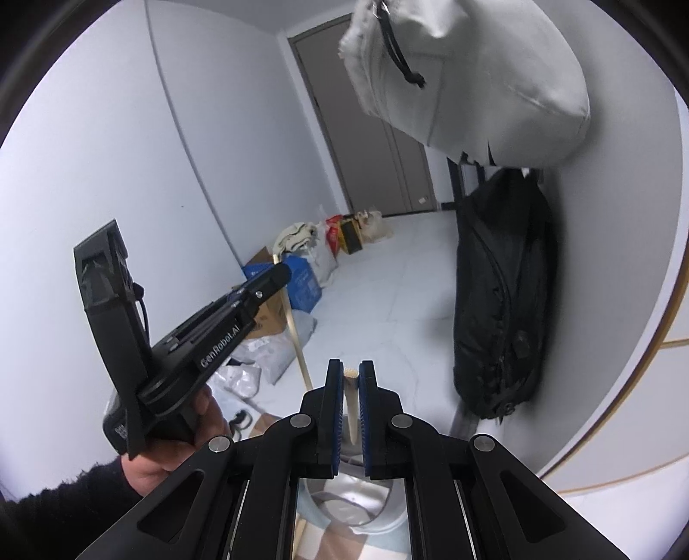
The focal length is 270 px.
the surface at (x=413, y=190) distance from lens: 219.6 cm
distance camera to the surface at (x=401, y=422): 7.5 cm
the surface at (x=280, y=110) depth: 164.1 cm
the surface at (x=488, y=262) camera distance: 29.2 cm
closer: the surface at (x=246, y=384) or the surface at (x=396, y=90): The surface at (x=396, y=90)
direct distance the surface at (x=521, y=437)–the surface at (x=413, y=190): 217.8 cm
